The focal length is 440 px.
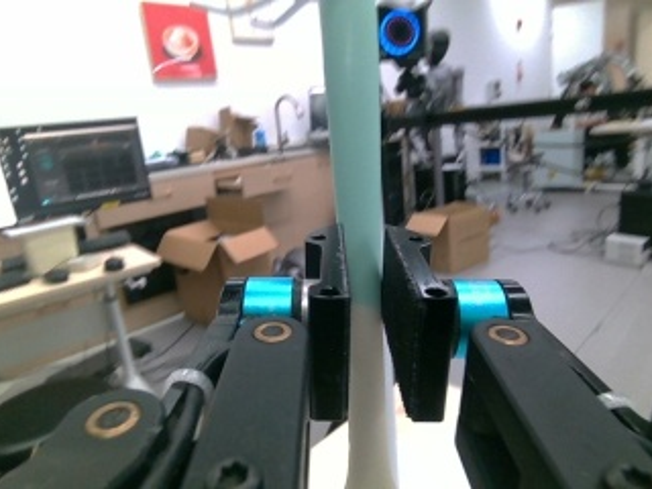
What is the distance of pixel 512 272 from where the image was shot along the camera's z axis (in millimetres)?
2712

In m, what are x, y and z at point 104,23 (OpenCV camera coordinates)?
(-1.293, -1.295, 2.560)

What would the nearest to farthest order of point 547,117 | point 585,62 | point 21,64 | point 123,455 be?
point 123,455, point 547,117, point 21,64, point 585,62

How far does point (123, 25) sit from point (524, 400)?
3.150 meters

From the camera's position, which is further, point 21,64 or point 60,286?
point 21,64

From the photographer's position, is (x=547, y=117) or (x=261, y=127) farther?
(x=261, y=127)

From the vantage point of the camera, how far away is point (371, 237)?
104 mm

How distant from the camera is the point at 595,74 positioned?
4.320 meters

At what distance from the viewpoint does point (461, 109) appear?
3.500ft

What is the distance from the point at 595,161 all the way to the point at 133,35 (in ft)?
14.540

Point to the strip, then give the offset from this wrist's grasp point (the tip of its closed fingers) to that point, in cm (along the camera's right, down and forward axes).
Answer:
[355, 153], offset (-0.2, -2.9, -0.8)

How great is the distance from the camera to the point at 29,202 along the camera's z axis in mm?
1495

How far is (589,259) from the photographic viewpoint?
9.091 feet

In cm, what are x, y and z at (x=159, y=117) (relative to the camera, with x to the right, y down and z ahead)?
(-106.5, -81.7, 282.2)

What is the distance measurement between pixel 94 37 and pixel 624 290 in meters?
3.235

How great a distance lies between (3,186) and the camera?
1.411 m

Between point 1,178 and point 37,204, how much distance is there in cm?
14.1

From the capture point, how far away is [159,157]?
2.778m
